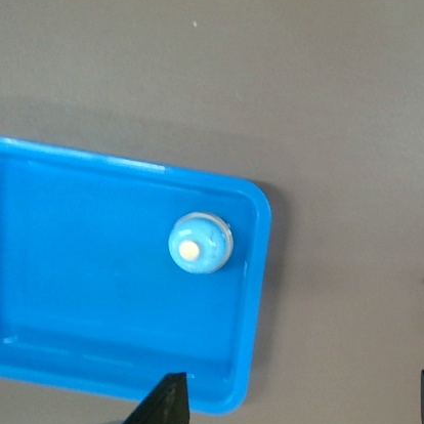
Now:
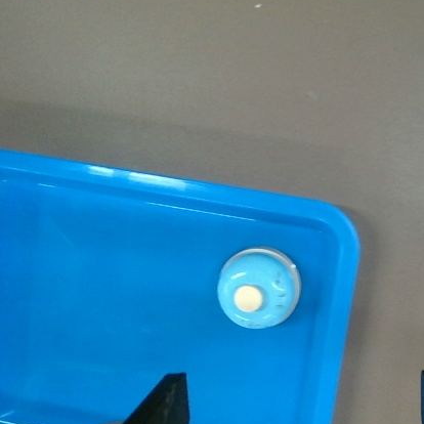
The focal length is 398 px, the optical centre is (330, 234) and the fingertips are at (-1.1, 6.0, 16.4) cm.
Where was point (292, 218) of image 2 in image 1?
[223, 191]
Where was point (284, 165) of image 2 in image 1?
[219, 150]
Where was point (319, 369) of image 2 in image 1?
[243, 303]
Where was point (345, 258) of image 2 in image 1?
[261, 221]
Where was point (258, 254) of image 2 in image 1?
[199, 218]
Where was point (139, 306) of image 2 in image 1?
[110, 257]
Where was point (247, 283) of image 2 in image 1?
[189, 239]
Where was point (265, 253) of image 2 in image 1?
[204, 217]
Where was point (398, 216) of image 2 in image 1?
[305, 190]
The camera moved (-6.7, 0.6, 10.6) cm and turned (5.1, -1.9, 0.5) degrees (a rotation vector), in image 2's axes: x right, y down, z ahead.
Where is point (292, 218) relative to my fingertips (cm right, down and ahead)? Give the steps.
In image 1: (223, 191)
Lens distortion: small
Without the rotation = (223, 191) rotated by (-5.1, 1.9, -0.5) degrees = (237, 228)
Parallax in x = 237 − 292 = -55 px
Pixels from centre = 237 − 330 = -93 px
Depth = (focal length × move right − pixels from centre × move ahead) / parallax = (398 × (-6.7) − (-93) × 10.6) / (-55) = (-2666.6 − (-985.8)) / (-55) = -1680.8 / (-55) = 30.6 cm
Right of the camera = (x − centre x) × depth / focal length = (292 − 330) × 30.6 / 398 = -2.9 cm
Down from the camera = (y − centre y) × depth / focal length = (218 − 234) × 30.6 / 398 = -1.2 cm
From the fingertips = (right, down, depth) − fingertips = (-2.9, -1.2, 30.6) − (-1.1, 6.0, 16.4) = (-1.8, -7.2, 14.2) cm
Between the fingers? no
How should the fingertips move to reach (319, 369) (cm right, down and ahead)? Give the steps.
In image 1: (243, 303)
Lens distortion: small
Without the rotation = (243, 303) rotated by (-5.1, 1.9, -0.5) degrees = (256, 340)
Parallax in x = 256 − 319 = -63 px
Pixels from centre = 256 − 330 = -74 px
Depth = (focal length × move right − pixels from centre × move ahead) / parallax = (398 × (-6.7) − (-74) × 10.6) / (-63) = (-2666.6 − (-784.4)) / (-63) = -1882.2 / (-63) = 29.9 cm
Right of the camera = (x − centre x) × depth / focal length = (319 − 330) × 29.9 / 398 = -0.8 cm
Down from the camera = (y − centre y) × depth / focal length = (369 − 234) × 29.9 / 398 = 10.1 cm
From the fingertips = (right, down, depth) − fingertips = (-0.8, 10.1, 29.9) − (-1.1, 6.0, 16.4) = (0.3, 4.1, 13.5) cm
Between the fingers? no
